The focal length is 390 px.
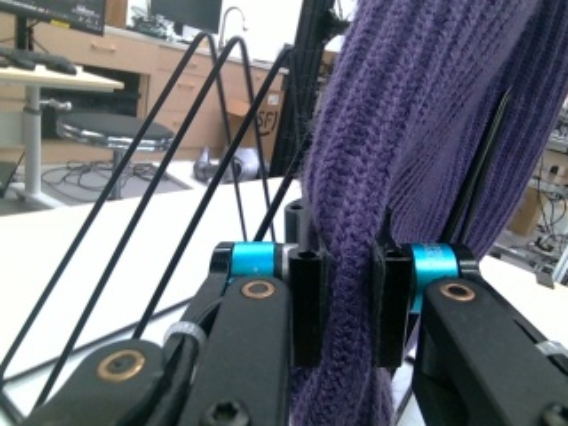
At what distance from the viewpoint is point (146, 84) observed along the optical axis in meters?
2.65

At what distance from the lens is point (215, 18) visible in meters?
3.27

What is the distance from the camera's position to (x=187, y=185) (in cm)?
247.9

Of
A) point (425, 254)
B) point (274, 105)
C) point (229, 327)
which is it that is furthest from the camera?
point (274, 105)

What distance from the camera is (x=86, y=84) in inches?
54.57

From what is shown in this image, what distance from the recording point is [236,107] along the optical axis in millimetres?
3097

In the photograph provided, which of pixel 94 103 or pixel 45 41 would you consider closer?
pixel 45 41

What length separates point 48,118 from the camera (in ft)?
7.37

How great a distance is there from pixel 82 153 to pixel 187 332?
8.939ft

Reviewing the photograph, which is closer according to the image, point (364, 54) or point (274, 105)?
point (364, 54)

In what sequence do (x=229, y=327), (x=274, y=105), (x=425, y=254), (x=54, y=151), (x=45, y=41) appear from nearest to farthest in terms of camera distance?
(x=229, y=327)
(x=425, y=254)
(x=45, y=41)
(x=54, y=151)
(x=274, y=105)

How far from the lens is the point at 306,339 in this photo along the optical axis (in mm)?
85

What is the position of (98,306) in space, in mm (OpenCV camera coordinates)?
(-124, 62, 261)

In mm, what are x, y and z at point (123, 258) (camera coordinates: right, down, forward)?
(-134, 38, 326)

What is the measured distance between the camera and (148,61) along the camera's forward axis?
2.57 m

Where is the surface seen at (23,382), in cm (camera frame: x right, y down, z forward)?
(-12.8, 8.4, 19.3)

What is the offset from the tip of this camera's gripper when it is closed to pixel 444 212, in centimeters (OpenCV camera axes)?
(4.9, -0.8, 3.5)

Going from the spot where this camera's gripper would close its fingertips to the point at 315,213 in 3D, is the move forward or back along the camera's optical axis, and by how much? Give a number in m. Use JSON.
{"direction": "back", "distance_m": 0.018}

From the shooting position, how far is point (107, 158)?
101.74 inches

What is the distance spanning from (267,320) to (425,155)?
71 mm

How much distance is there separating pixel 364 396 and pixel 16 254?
0.31 m

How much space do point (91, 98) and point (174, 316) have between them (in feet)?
8.67

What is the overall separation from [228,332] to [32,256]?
1.003 ft

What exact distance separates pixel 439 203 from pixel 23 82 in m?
1.43

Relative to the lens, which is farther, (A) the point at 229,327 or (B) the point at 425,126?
(B) the point at 425,126

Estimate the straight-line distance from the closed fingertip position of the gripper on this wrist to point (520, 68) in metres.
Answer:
0.09

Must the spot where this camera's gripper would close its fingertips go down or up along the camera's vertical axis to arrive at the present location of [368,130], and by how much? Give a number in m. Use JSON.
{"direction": "up", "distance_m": 0.027}
